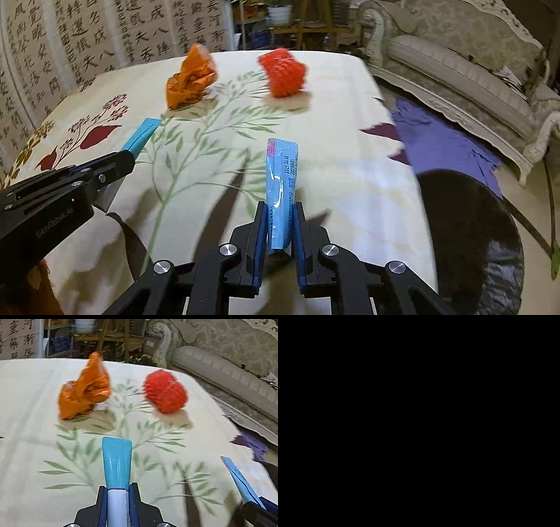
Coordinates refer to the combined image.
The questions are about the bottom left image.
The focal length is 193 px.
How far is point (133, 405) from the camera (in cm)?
28.6
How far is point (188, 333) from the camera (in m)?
1.601
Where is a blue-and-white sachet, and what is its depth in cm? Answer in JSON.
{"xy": [117, 466], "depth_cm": 13.1}
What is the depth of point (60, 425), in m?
0.226
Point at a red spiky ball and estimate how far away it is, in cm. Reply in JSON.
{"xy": [165, 392], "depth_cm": 26.5}
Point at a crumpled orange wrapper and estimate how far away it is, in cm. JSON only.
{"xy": [84, 394], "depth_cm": 23.5}
